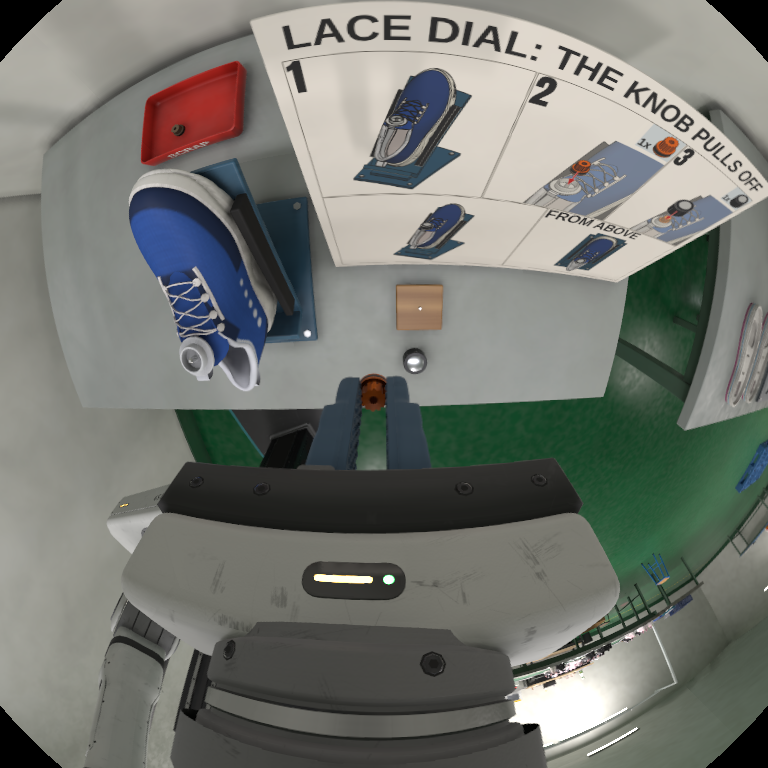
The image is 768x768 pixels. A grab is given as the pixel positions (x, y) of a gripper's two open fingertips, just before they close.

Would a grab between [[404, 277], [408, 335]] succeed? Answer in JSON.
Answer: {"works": true}

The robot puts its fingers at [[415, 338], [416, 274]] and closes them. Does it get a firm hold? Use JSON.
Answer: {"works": true}

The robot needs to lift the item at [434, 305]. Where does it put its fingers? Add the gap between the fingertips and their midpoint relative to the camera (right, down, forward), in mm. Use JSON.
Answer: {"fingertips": [[415, 335], [423, 276]], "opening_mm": 79, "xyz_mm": [46, -99, 378]}

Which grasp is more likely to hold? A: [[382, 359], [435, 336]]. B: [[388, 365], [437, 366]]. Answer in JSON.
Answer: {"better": "B", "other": "slips"}

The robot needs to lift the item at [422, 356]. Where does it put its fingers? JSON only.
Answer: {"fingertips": [[395, 363], [432, 353]]}

